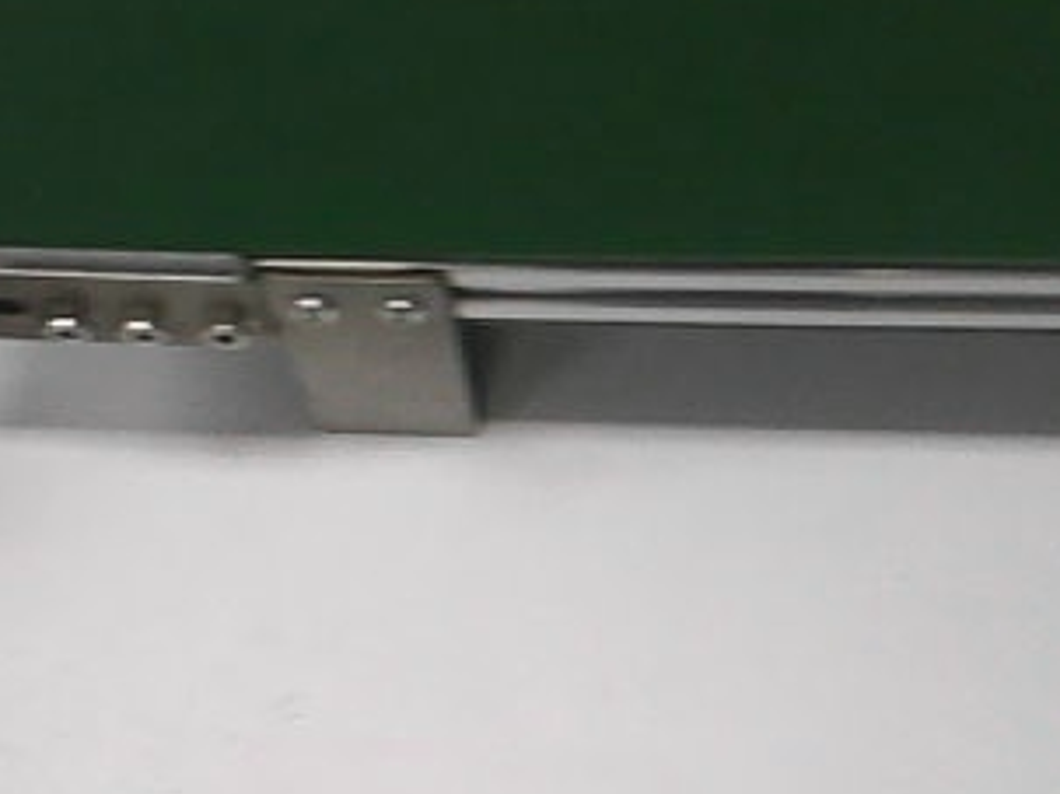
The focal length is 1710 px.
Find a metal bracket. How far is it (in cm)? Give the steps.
Pixel: (376, 341)
Opposite edges: (288, 351), (463, 351)
Size in the image = 463 - 288 = 175 px
Real size ≈ 3.3 cm
Depth = focal length · real size / size in the image = 1710 · 3.3 / 175 = 32.2 cm
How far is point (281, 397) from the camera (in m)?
0.361
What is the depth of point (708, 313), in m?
0.297
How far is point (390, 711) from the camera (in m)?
0.339
